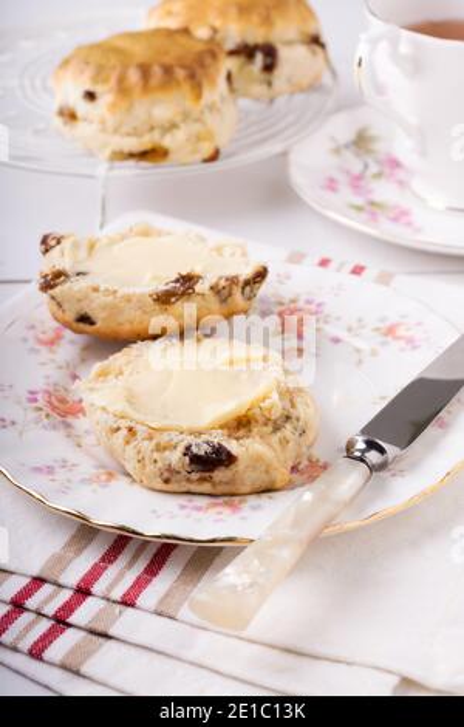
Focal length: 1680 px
est. distance the teacup handle near 376,85 to the buttered scone half near 200,416: 20 cm.
est. distance the point at 457,187 to the cream knife handle near 279,548: 25 cm.
est. distance the point at 19,475 to the point at 3,554: 2 cm.
measured depth of the buttered scone half near 200,416: 47 cm.
camera range to the cream knife handle near 279,548: 43 cm.
the teacup handle near 376,85 z distance from camera: 62 cm.
farther of the point at 19,475 and the point at 457,187: The point at 457,187.
the point at 382,602 z-depth: 44 cm.
